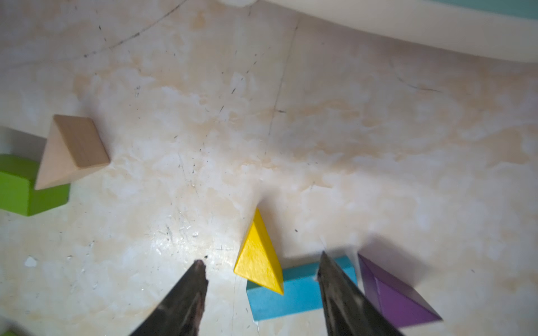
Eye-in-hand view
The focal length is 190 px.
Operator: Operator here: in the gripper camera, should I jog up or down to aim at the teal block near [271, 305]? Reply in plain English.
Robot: It has to go down to point at the teal block near [271, 305].
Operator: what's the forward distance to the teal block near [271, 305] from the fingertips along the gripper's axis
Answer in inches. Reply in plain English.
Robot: I'd say 1.2 inches.
